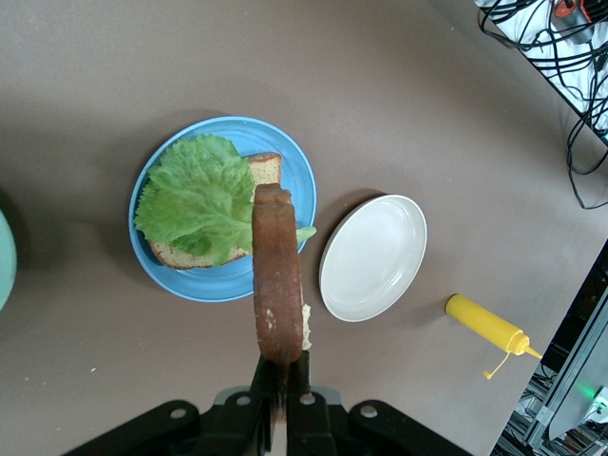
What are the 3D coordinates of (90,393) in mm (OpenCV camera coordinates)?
(-230, 172, 388)

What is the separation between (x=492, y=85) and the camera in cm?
56.5

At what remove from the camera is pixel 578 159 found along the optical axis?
32.52 inches

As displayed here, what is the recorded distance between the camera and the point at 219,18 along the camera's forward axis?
325 mm

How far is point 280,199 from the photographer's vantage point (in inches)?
6.31

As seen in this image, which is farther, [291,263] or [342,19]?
[342,19]

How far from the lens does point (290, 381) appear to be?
0.13 metres

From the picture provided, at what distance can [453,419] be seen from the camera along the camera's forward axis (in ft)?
3.29

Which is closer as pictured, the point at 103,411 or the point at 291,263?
the point at 291,263

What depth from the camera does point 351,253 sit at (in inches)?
20.62

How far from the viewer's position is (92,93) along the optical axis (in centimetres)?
29.4

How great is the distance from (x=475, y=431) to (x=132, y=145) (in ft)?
4.21

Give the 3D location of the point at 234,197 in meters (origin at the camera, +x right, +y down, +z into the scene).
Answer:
(-0.069, -0.033, 0.348)

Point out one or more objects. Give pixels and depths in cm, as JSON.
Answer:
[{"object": "slice", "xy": [279, 275], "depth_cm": 13.6}, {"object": "plate", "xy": [210, 283], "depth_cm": 40.3}]

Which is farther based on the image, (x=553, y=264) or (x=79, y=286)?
(x=553, y=264)

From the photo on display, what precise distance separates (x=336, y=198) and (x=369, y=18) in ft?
0.68

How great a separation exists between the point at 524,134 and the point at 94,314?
0.73 metres

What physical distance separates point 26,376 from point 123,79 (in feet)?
0.95
